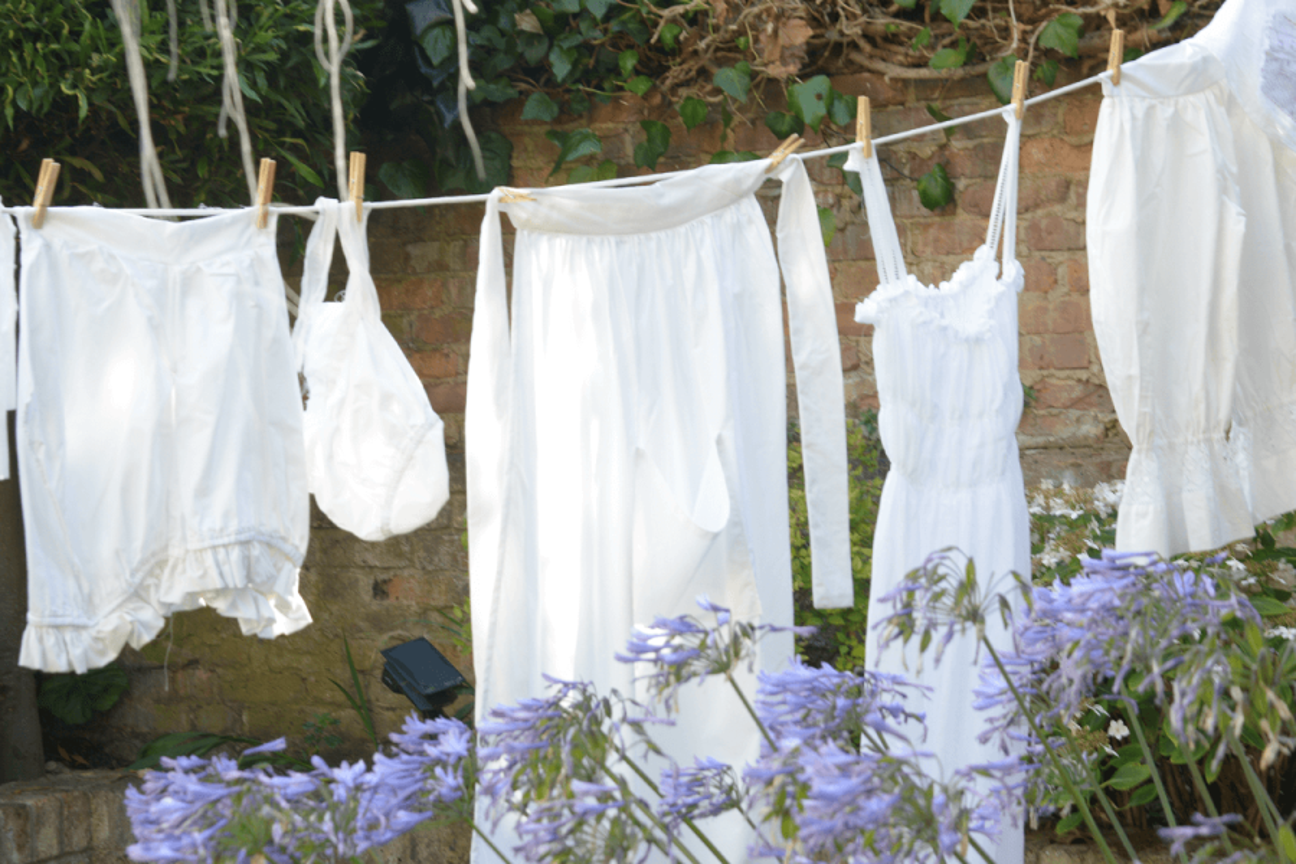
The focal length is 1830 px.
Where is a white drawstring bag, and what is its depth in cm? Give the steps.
Position in the image: (362, 398)
Opposite edges: (321, 199), (390, 536)
Apparent span = sqrt((390 - 321)**2 + (536 - 199)**2) = 344 px
Actual span ~ 41.0 cm
Distance = focal length * actual span / apparent span = 1830 * 41.0 / 344 = 218.1 cm
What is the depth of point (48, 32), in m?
2.584
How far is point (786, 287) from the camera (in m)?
2.250
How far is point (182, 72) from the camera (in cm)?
266.1
